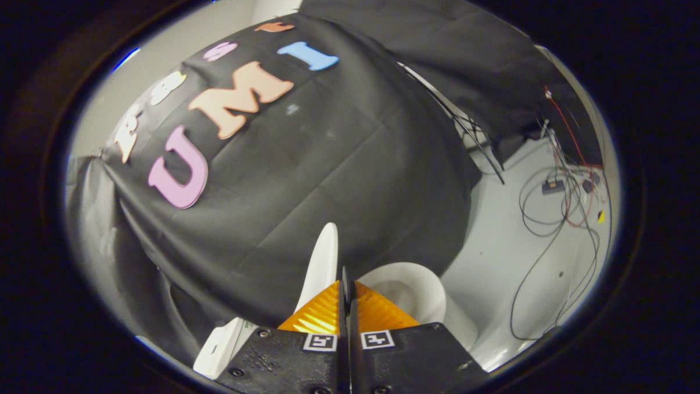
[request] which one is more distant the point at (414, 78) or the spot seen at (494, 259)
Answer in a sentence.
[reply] Comparing how far the point at (414, 78) and the spot seen at (494, 259) are from the camera, the farther is the point at (414, 78).
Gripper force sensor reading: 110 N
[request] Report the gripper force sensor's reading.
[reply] The gripper force sensor reads 110 N.
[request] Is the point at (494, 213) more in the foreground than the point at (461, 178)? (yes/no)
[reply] yes
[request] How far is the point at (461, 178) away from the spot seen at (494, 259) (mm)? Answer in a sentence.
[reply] Taking depth into account, the point at (461, 178) and the spot seen at (494, 259) are 423 millimetres apart.
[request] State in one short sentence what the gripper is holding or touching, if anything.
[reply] The gripper's fingers look closed near a white pointed object and a white round one, but it isn't clear whether it is holding or touching either.
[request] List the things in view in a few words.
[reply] Colourful letters, black cloth, gripper with square markers, white round object, white pointed object, cables.
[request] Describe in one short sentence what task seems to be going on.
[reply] The gripper seems to be working near a white round object in front of a black cloth with colourful letters, but the exact task is unclear.
